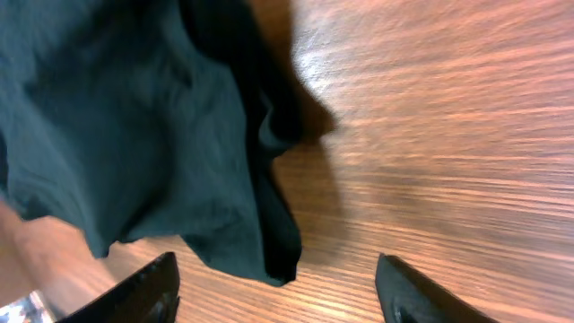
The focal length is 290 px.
(1) How far off is the fabric at (150, 117) from the hand's fingertips? Report lengths in mm. A rough figure will do. Leave out the unit.
Solution: 121
